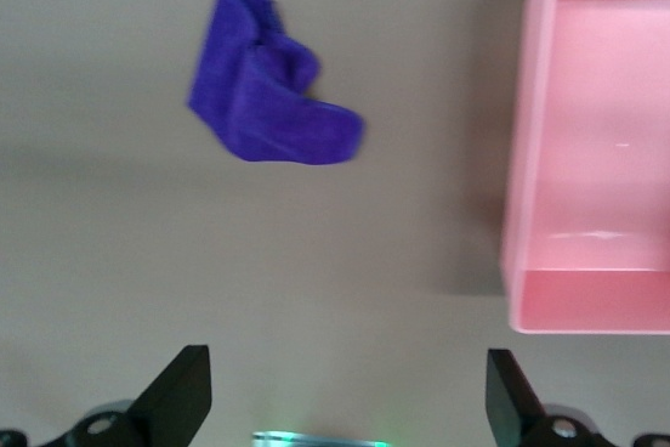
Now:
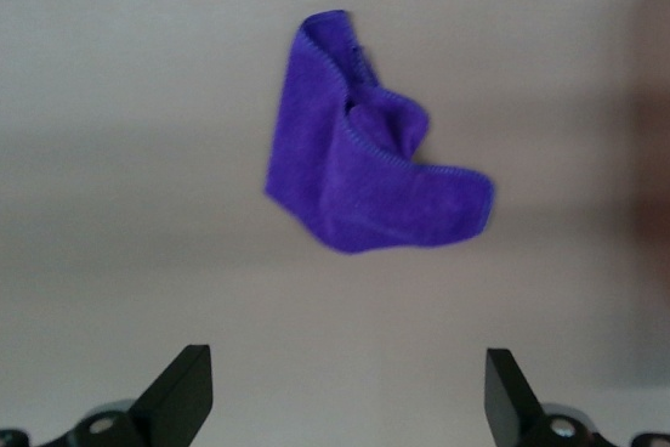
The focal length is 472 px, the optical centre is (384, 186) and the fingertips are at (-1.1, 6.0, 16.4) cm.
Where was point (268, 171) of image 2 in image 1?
[191, 88]
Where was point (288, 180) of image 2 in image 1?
[206, 97]
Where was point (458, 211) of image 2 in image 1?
[335, 140]
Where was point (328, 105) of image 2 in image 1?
[241, 42]
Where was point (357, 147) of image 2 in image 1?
[258, 76]
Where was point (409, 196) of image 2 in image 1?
[296, 121]
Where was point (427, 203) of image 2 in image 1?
[311, 129]
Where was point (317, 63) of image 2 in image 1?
[236, 9]
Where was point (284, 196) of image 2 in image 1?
[202, 109]
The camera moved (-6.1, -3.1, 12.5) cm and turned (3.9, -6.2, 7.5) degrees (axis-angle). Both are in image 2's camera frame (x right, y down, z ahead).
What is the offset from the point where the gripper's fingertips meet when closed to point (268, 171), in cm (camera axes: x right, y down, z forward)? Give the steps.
Same point in image 1: (191, 88)
Lens distortion: small, but there's too little parallax to triangulate reliably
Depth by eye ≈ 37.2 cm
Right of the camera = (x − centre x) × depth / focal length = (268 − 384) × 37.2 / 472 = -9.1 cm
Down from the camera = (y − centre y) × depth / focal length = (171 − 186) × 37.2 / 472 = -1.2 cm
Offset = (right, down, depth) − fingertips = (-9.1, -1.2, 37.2) − (-1.1, 6.0, 16.4) = (-8.0, -7.2, 20.8) cm
Between the fingers? no
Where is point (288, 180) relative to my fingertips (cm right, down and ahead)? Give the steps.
Same point in image 1: (206, 97)
Lens distortion: small, but there's too little parallax to triangulate reliably
Depth by eye ≈ 36.7 cm
Right of the camera = (x − centre x) × depth / focal length = (288 − 384) × 36.7 / 472 = -7.5 cm
Down from the camera = (y − centre y) × depth / focal length = (180 − 186) × 36.7 / 472 = -0.5 cm
Offset = (right, down, depth) − fingertips = (-7.5, -0.5, 36.7) − (-1.1, 6.0, 16.4) = (-6.4, -6.5, 20.3) cm
Between the fingers? no
